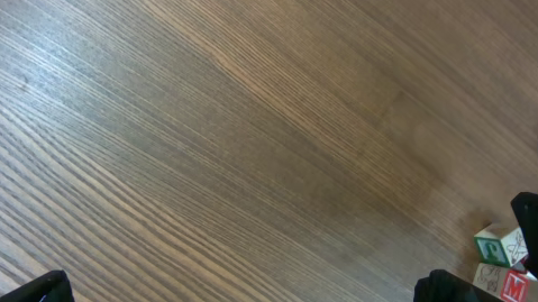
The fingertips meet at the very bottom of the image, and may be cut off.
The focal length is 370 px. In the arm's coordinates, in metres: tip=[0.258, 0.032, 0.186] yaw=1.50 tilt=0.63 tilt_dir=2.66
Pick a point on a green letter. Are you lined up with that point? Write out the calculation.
Green letter: pixel (498, 245)
Spot straight below the gripper: (177, 231)
Offset right in the picture ≈ 0.301 m
Offset up in the picture ≈ -0.017 m
Picture right, in the arm's axes = (cos(yaw), sin(yaw)) = (cos(1.50), sin(1.50)) = (0.071, 0.997)
Picture up, in the arm's axes = (-sin(yaw), cos(yaw)) = (-0.997, 0.071)
Move = offset right × picture right + offset up × picture up = 0.301 × (0.071, 0.997) + (-0.017) × (-0.997, 0.071) = (0.038, 0.299) m
Goal = tip + move = (0.258, 0.032) + (0.038, 0.299) = (0.296, 0.331) m
Distance to move = √(0.038² + 0.299²) = 0.301 m
Lined up (within 0.02 m)? 0.301 ≥ 0.02, so no
